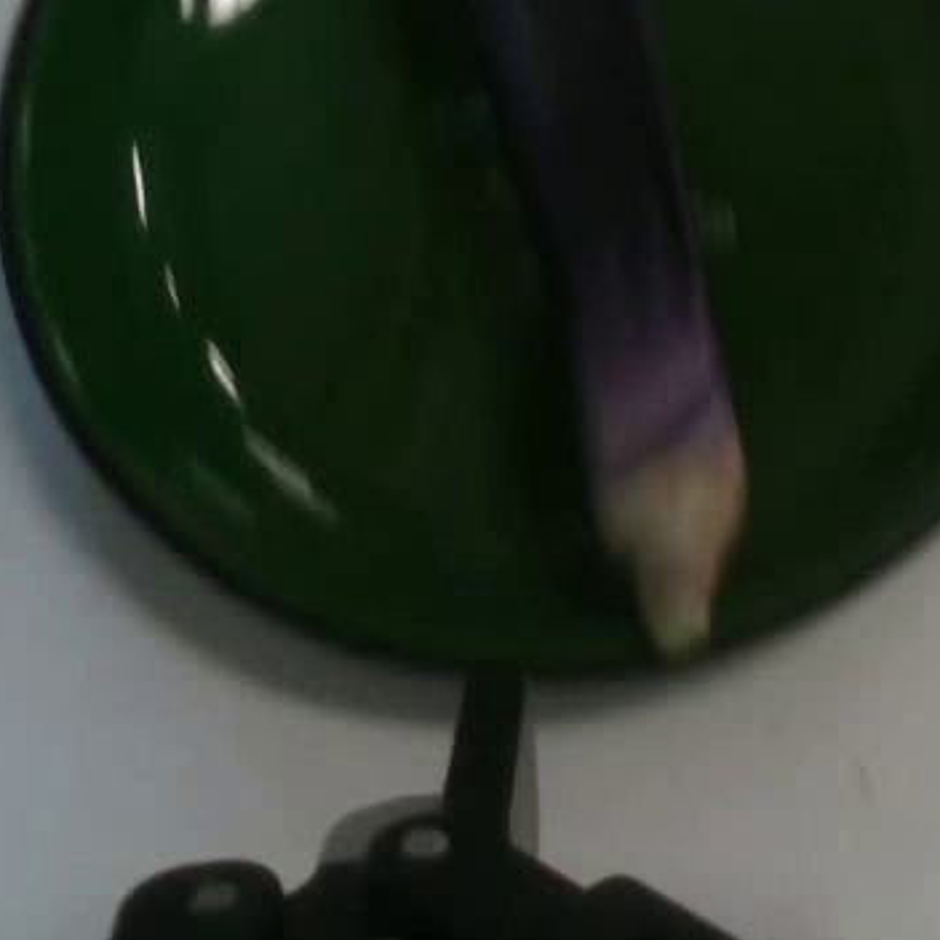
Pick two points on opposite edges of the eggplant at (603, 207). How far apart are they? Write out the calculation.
Physical size ≈ 3.1 cm
Opposite edges: (529, 225), (682, 190)
Apparent size = √((682 − 529)² + (225 − 190)²) = 157 px
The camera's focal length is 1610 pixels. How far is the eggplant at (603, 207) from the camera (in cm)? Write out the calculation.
Depth = focal length × physical size / apparent size = 1610 × 3.1 / 157 = 31.8 cm
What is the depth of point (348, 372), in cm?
33.2
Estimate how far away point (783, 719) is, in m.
0.31
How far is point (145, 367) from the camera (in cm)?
32.3
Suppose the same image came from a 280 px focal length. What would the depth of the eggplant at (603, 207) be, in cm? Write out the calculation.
Depth = focal length × physical size / apparent size = 280 × 3.1 / 157 = 5.5 cm
